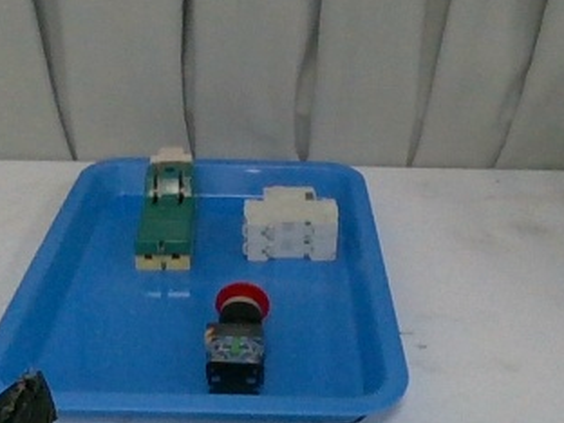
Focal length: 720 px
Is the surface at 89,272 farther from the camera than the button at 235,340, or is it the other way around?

The surface at 89,272

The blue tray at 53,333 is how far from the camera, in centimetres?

Approx. 50.4 cm

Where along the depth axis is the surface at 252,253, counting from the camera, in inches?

Approx. 23.6 in

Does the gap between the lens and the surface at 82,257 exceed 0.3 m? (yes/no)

Yes

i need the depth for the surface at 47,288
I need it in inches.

Approx. 20.2 in

